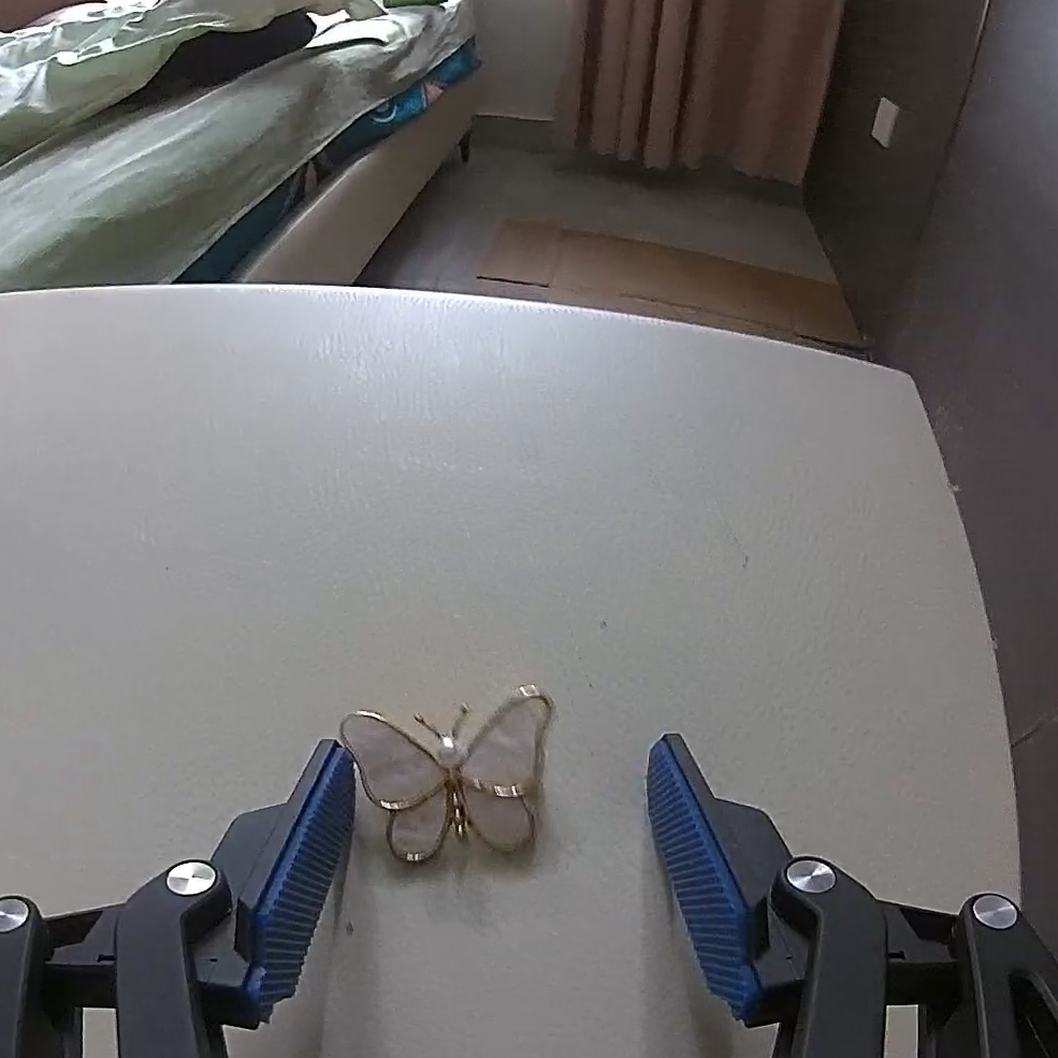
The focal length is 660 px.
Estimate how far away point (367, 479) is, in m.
0.169
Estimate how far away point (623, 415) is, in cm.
18.2
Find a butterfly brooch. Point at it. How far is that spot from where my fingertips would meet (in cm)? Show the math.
Where the fingertips would meet: pixel (502, 767), depth: about 12.9 cm
Butterfly brooch: pixel (486, 777), depth: about 12.2 cm
Forward = object depth - fingertip depth = 12.2 - 12.9 = -0.7 cm
Right of the fingertips: about -0.3 cm
Down from the fingertips: about 0.0 cm
Straight-line distance = sqrt(forward^2 + right^2 + down^2) = sqrt((-0.7)^2 + (-0.3)^2 + 0.0^2) = 0.8 cm
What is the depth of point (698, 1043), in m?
0.092
